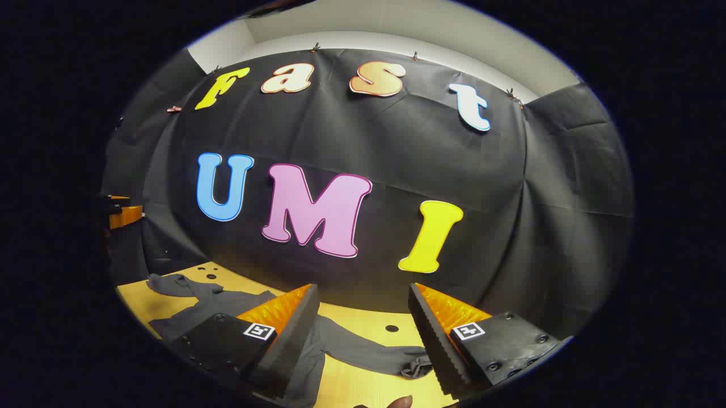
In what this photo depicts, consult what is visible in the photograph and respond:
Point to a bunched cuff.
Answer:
[416,365]

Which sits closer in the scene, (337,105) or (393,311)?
(337,105)

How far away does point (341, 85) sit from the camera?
561 millimetres

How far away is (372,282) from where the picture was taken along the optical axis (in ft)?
2.040

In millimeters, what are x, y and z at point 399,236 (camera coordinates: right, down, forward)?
(116, 102, 587)

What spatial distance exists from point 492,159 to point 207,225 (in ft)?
4.127

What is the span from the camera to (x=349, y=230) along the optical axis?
58.5 cm

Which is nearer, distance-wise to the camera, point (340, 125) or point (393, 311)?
point (340, 125)

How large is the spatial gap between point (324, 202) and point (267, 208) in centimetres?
21.7

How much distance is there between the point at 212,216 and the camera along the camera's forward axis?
1.926 feet

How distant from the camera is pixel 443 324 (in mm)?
73

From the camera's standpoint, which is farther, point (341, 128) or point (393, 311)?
point (393, 311)

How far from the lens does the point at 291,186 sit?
0.572m

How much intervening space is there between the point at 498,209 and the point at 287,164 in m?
0.804

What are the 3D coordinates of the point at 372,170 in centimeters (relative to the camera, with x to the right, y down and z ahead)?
(2.7, -13.7, 57.0)

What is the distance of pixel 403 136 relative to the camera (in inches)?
22.03

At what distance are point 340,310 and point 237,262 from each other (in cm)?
51.0

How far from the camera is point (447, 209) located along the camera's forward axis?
0.572 meters
